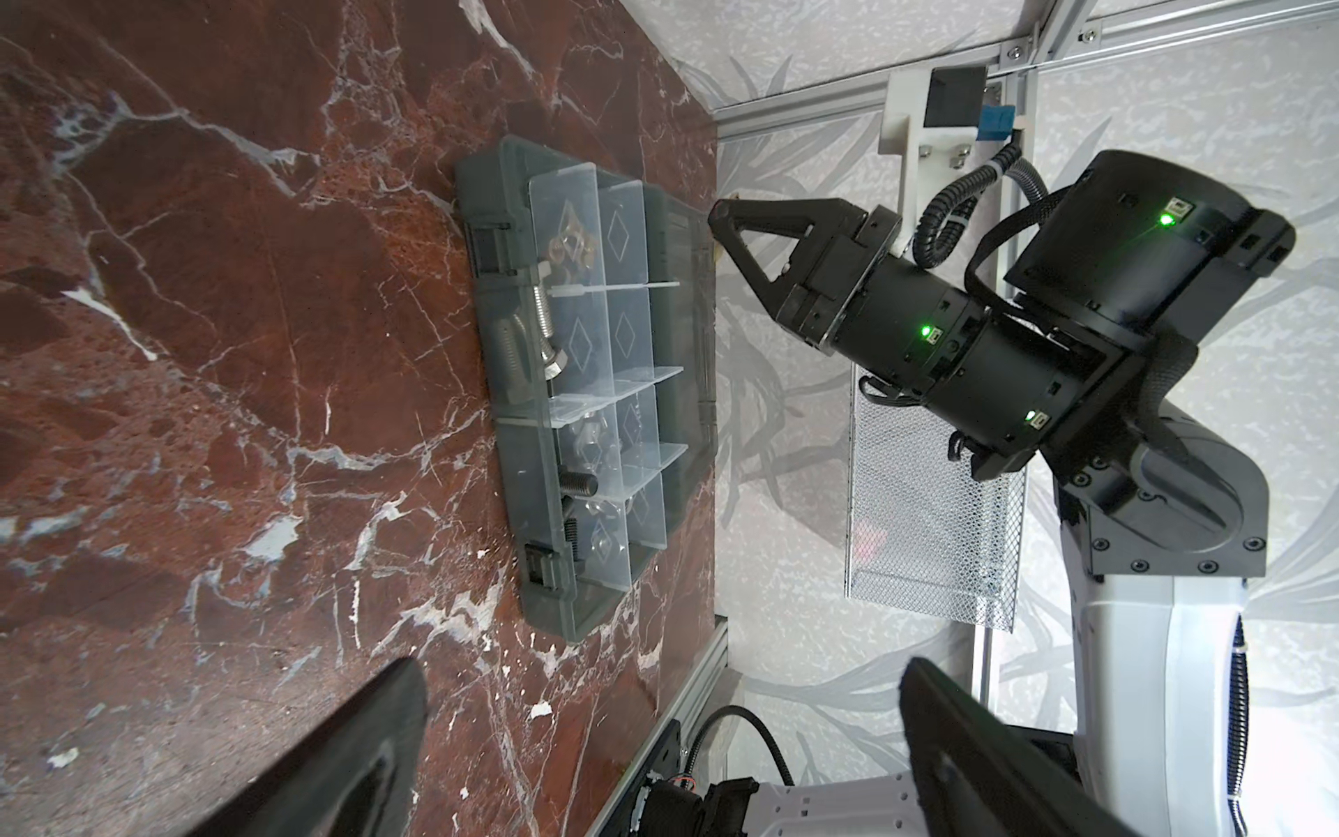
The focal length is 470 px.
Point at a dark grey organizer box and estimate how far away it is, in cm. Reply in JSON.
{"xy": [630, 303], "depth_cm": 37.8}
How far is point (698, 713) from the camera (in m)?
0.671
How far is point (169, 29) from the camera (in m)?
0.165
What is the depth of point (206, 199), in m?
0.175
